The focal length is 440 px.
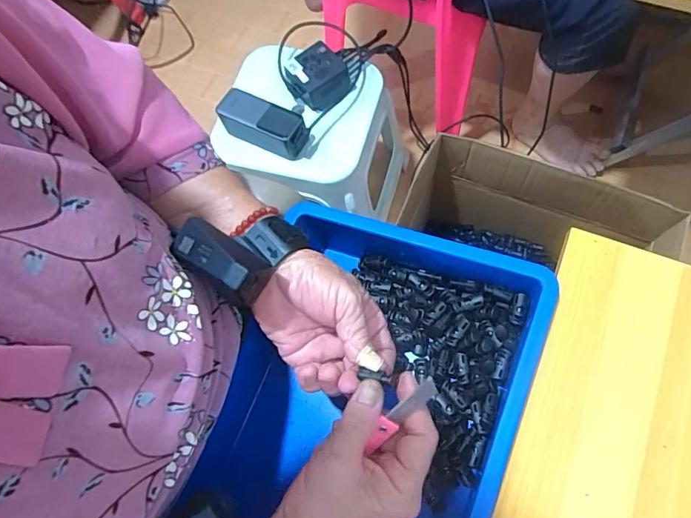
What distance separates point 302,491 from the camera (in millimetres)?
270

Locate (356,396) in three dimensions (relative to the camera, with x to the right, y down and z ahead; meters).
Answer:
(0.010, 0.097, 0.297)

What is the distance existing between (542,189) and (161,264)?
565mm

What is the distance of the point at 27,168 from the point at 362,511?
0.840 ft

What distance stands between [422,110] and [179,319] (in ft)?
2.99

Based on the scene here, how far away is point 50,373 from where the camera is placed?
0.23 meters

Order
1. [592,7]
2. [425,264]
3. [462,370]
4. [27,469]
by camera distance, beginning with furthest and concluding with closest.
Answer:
1. [592,7]
2. [425,264]
3. [462,370]
4. [27,469]

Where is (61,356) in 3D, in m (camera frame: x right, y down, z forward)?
(-0.139, 0.051, 0.235)

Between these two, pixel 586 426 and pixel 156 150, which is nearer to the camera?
pixel 586 426

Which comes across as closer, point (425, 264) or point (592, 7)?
point (425, 264)

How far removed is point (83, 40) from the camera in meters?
0.34

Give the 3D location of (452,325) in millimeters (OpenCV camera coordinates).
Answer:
(96, 60, 368)

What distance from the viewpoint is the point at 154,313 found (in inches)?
11.33

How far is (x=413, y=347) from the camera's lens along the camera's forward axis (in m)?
0.39

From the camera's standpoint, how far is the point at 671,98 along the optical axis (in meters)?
1.07

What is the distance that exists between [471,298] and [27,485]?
1.016ft

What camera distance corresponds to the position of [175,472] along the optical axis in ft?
0.93

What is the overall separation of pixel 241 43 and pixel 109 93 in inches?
41.06

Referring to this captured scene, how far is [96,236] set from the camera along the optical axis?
256 millimetres

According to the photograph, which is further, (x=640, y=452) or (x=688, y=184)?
(x=688, y=184)

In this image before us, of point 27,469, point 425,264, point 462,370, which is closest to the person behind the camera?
point 27,469

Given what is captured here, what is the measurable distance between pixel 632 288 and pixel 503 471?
0.595ft

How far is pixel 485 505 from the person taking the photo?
288 mm
